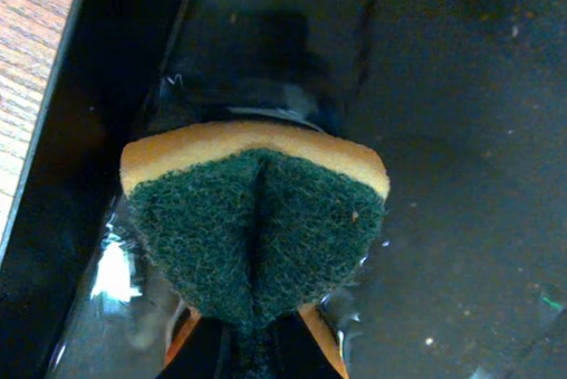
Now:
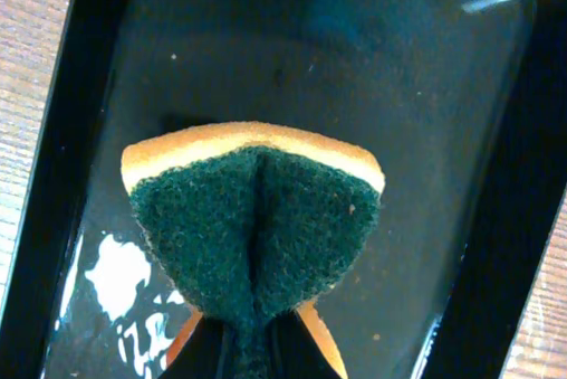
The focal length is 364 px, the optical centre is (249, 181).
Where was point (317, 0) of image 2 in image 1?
out of view
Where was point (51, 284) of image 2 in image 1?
[58, 294]
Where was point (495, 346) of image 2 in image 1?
out of view
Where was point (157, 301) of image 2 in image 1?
hidden
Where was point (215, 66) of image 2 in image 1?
[348, 3]
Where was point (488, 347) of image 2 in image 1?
out of view
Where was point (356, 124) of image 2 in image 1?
[544, 131]
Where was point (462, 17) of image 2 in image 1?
out of view
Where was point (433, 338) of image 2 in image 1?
out of view
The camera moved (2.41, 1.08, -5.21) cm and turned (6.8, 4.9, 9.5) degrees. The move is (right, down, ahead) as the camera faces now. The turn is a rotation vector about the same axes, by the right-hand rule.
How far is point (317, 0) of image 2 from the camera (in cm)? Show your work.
Same point in image 1: out of view, so can't triangulate
Depth ≈ 15.3 cm
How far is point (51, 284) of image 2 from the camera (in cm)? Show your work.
Same point in image 1: (58, 294)
Lens distortion: small
Corrected for the turn = (58, 294) rotated by (-6.8, -4.9, -9.5) degrees = (33, 387)
Parallax in y = 387 - 284 = 103 px
Pixels from centre = 387 - 181 = 206 px
Depth = (focal length · move down - pixels from centre · move ahead) / parallax = (364 · 1.08 - 206 · (-5.21)) / 103 = (393.12 - (-1073.26)) / 103 = 1466.38 / 103 = 14.2 cm
